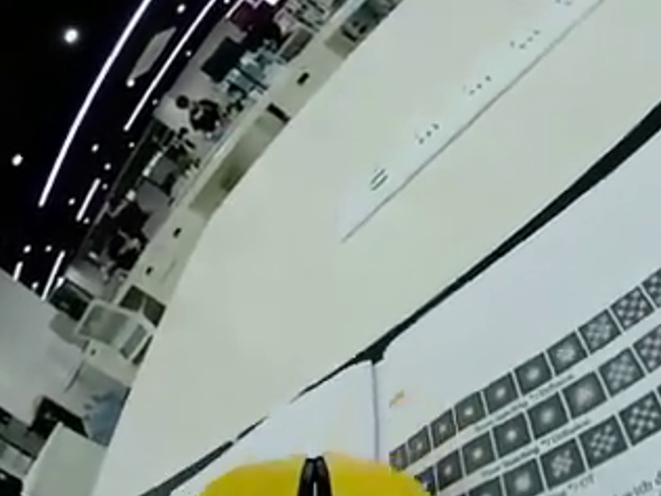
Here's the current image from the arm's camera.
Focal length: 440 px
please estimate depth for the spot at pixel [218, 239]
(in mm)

Around 723mm.

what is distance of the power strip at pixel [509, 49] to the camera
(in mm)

Around 255mm.

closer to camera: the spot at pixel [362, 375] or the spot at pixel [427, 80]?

The spot at pixel [362, 375].

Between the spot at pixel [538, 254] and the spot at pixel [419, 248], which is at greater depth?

The spot at pixel [419, 248].

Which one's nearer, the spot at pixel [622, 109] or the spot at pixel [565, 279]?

The spot at pixel [565, 279].

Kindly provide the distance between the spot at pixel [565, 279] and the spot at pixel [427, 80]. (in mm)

Around 279mm.

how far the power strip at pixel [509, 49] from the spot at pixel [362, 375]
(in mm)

Around 227mm.

